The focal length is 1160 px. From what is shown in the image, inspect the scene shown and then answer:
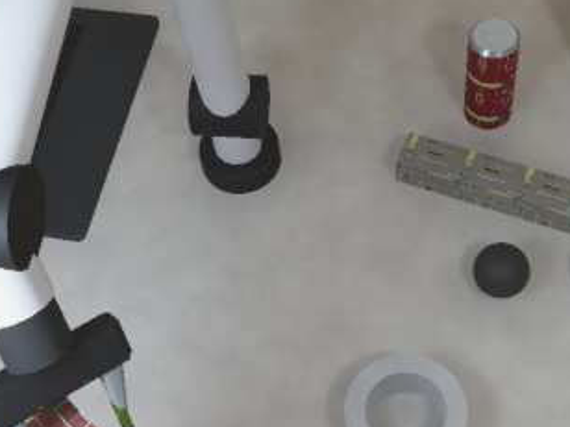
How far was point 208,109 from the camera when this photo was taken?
3.884ft

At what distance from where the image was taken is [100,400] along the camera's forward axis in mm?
1167

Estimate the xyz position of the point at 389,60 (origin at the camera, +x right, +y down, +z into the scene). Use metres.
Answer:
(0.122, -0.180, 1.362)

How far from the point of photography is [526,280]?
1155mm

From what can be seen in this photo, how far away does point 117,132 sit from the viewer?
1.327 m

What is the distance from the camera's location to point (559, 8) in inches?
54.32

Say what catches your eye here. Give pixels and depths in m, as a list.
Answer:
- can (491, 73): 1.207 m
- ball (502, 270): 1.143 m

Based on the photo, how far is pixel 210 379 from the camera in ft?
3.830

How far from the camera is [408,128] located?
1308 mm

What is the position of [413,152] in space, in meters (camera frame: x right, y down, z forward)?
(0.137, -0.065, 1.243)

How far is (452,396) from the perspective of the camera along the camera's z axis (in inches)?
42.68
